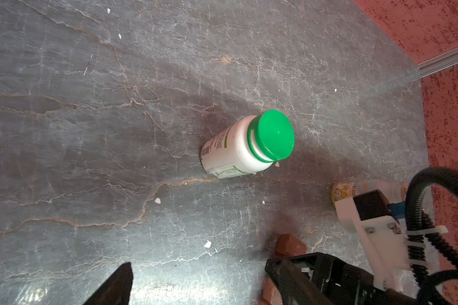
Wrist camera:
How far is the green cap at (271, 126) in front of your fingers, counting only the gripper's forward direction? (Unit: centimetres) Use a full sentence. Ignoring sideways offset, the green cap at (271, 126) is ahead of the fingertips along the approach axis by 8.8 cm.
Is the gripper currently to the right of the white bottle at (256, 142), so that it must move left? No
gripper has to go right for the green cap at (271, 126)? Yes
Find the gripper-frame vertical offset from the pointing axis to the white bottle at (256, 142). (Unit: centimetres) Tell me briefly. You'd move 3.6 cm up.
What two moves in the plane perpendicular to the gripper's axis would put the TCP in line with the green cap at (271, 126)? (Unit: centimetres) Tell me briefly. You'd move 5.6 cm right and 4.5 cm up.
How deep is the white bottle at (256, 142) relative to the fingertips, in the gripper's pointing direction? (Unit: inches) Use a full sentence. For the fingertips to be even with the white bottle at (256, 142), the arm must advance 3.1 in.
